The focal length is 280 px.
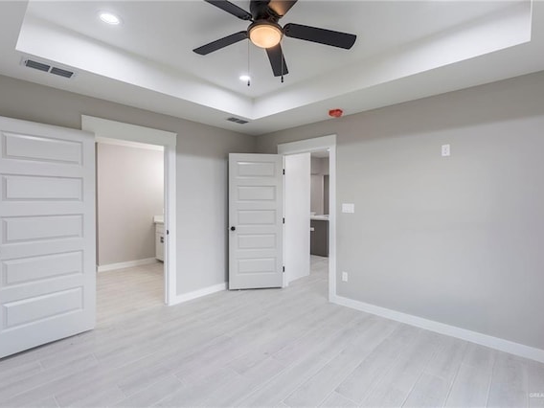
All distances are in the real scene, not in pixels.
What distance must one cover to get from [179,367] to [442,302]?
2617 mm

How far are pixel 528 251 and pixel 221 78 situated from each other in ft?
11.3

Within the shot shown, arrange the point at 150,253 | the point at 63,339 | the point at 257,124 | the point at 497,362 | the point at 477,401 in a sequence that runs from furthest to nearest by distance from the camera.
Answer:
the point at 150,253, the point at 257,124, the point at 63,339, the point at 497,362, the point at 477,401

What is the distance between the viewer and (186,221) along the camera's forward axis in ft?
12.8

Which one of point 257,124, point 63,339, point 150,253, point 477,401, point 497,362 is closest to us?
point 477,401

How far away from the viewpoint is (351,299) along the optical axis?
3.64 meters

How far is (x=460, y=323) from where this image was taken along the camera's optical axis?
2.78 m

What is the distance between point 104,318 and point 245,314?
163 centimetres

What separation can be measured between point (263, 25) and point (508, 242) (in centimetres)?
275

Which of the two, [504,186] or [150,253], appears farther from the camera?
[150,253]

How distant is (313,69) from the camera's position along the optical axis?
2958 mm

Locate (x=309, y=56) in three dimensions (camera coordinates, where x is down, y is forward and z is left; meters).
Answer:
(-1.41, 2.71, -0.37)

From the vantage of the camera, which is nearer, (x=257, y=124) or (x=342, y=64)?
(x=342, y=64)

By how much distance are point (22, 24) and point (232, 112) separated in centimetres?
203

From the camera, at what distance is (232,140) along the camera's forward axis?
450cm

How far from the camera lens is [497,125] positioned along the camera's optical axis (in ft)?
8.42

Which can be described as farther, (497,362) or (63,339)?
(63,339)

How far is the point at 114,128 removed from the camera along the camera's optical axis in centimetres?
319

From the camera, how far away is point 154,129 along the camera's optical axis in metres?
3.55

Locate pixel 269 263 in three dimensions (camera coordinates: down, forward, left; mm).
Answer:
(926, 4369, 33)

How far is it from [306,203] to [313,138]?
4.73 feet

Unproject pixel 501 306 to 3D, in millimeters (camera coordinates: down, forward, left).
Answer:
(949, 2557, -2116)

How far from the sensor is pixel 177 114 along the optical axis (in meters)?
3.68
